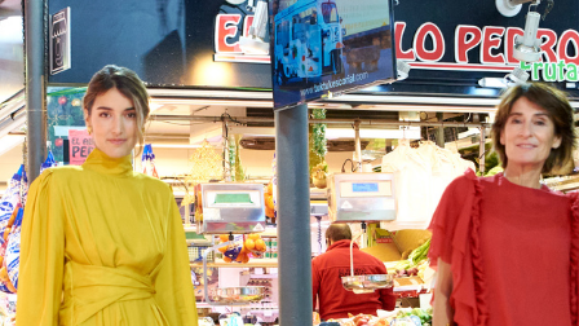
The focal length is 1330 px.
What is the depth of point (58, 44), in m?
7.055
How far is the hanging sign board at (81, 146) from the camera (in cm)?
707.8
